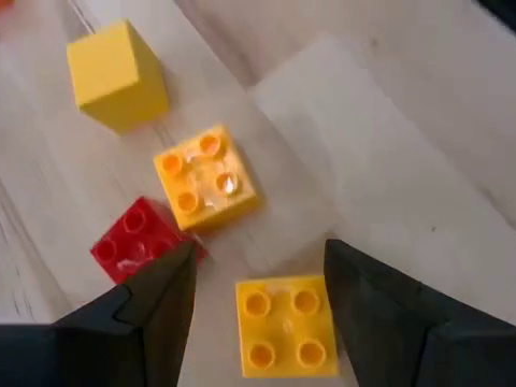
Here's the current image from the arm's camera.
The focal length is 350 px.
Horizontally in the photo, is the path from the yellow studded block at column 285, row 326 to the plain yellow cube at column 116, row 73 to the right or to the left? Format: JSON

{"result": "left"}

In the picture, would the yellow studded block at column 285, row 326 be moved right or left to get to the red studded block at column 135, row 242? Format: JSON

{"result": "left"}

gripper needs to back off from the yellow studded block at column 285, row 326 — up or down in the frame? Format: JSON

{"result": "up"}

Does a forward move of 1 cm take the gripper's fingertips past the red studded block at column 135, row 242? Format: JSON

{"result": false}

